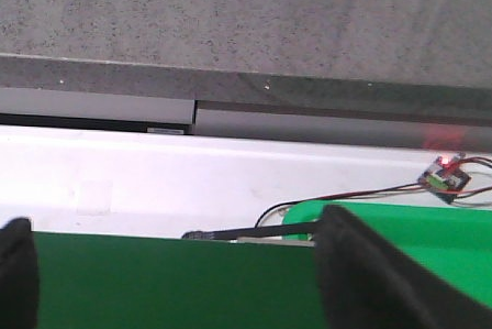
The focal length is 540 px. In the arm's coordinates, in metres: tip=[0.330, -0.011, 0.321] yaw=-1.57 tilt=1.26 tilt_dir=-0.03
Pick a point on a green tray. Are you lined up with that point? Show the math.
Green tray: at (471, 248)
Spot straight below the gripper: below the picture
Error right in the picture ≈ 0.274 m
Error up in the picture ≈ 0.222 m
Picture right, in the arm's axes = (cos(yaw), sin(yaw)) = (cos(-1.57), sin(-1.57)) = (0.001, -1.000)
Picture up, in the arm's axes = (-sin(yaw), cos(yaw)) = (1.000, 0.001)
Move = error right × picture right + error up × picture up = 0.274 × (0.001, -1.000) + 0.222 × (1.000, 0.001) = (0.222, -0.274) m
Goal = tip + move = (0.330, -0.011) + (0.222, -0.274) = (0.552, -0.285) m
Length of the move = √(0.222² + (-0.274)²) = 0.353 m
Lined up (within 0.02 m)? 0.353 ≥ 0.02, so no
